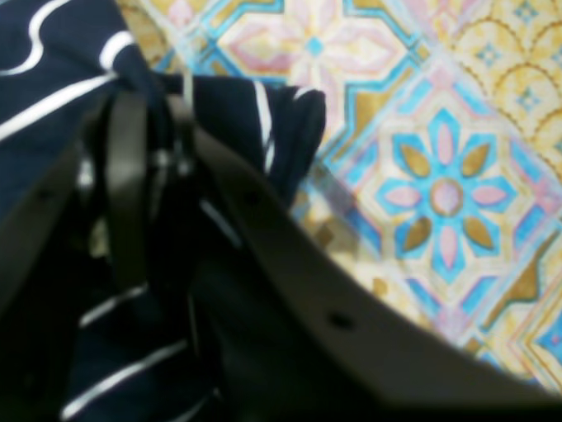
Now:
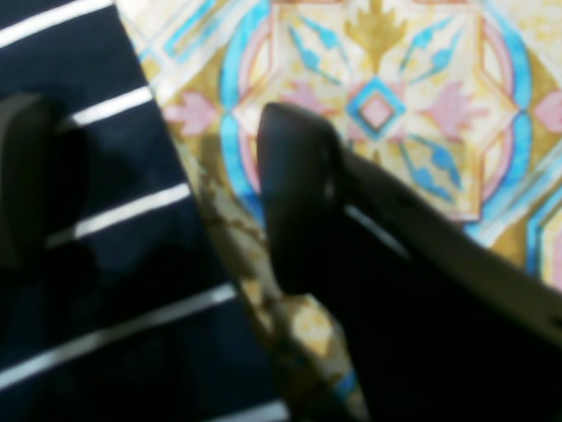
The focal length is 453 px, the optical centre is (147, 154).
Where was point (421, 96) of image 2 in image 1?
out of view
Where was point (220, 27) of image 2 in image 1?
out of view
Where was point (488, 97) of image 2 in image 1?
out of view
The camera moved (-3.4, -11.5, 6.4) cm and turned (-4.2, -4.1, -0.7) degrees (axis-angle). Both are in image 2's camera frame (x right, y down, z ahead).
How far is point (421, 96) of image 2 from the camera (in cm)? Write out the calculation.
In image 1: out of view, so can't triangulate
Depth by eye ≈ 12.2 cm
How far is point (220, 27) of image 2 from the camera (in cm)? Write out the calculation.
In image 1: out of view, so can't triangulate
Depth by eye ≈ 11.8 cm
